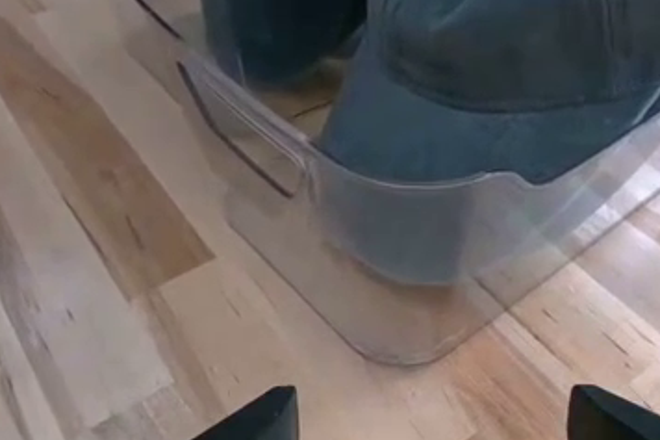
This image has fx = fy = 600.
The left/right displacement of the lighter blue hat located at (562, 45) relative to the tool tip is 0.05 m right.
